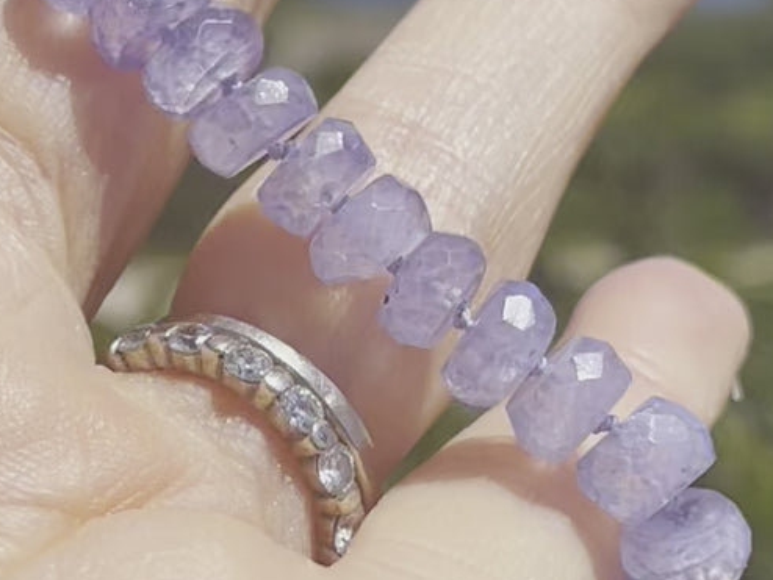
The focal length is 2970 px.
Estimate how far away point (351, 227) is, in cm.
17.0
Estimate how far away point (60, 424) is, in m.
0.161
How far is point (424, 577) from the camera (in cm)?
15.6
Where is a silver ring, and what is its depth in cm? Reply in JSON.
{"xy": [274, 402], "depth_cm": 16.9}
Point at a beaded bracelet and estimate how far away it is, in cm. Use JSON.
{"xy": [298, 199], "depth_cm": 17.2}
